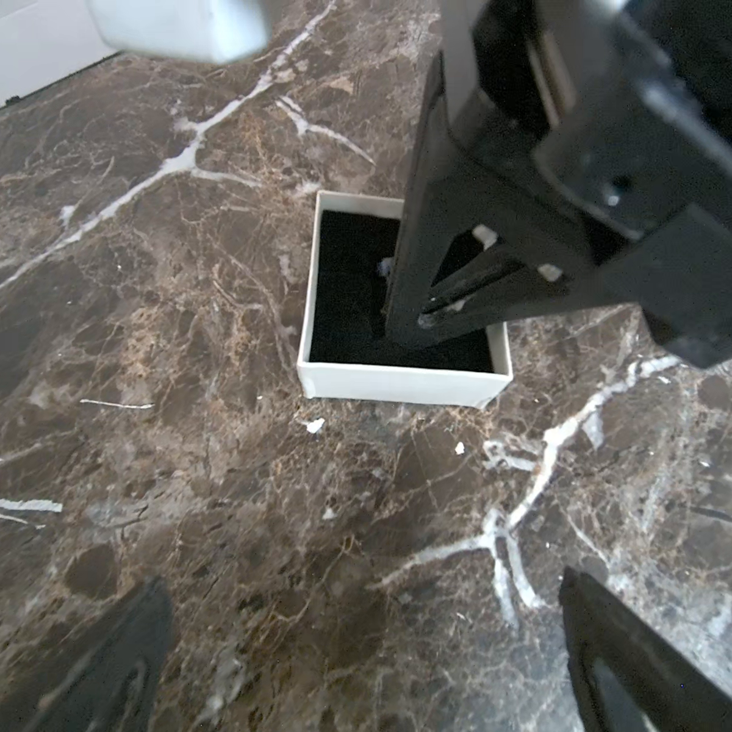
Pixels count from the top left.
Is the white box at pixel (327, 379) leftwards compared to the claw? Yes or no? Answer: yes
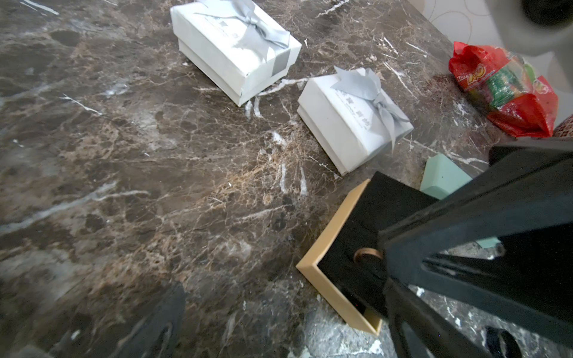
Is the red snack packet leftwards compared to the claw? Yes or no? Answer: no
